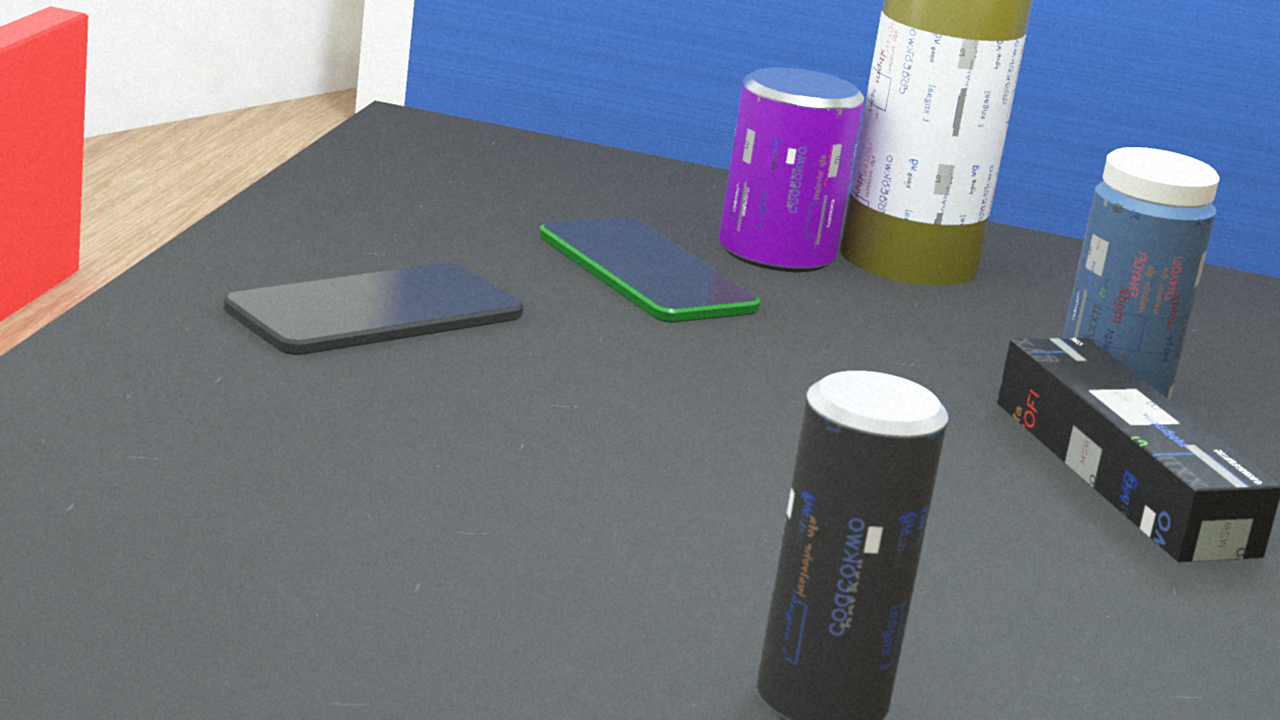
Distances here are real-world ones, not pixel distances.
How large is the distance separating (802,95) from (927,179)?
0.094m

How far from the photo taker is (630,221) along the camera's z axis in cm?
136.9

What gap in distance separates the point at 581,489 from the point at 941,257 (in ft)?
1.341

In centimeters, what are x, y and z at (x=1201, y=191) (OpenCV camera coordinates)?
(29.6, -8.9, 116.1)

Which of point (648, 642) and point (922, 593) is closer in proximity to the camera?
point (648, 642)

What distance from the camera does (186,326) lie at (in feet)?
3.747

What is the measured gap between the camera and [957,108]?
51.75 inches

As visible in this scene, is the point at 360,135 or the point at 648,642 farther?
the point at 360,135

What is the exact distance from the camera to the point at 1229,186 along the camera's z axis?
61.39 inches

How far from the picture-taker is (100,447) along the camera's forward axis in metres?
0.999

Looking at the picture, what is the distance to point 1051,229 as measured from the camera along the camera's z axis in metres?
1.599

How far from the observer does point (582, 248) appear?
131.1 cm

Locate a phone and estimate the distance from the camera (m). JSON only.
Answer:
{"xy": [371, 308], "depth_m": 1.177}

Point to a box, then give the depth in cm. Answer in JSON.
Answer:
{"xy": [1139, 450], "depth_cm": 106.4}

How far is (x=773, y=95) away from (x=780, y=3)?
29.9 cm

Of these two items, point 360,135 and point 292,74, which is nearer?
point 360,135

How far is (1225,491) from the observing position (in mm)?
1028

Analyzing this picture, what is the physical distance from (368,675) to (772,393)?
0.375 metres

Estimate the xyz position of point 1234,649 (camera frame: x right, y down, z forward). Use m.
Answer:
(0.260, 0.126, 0.963)
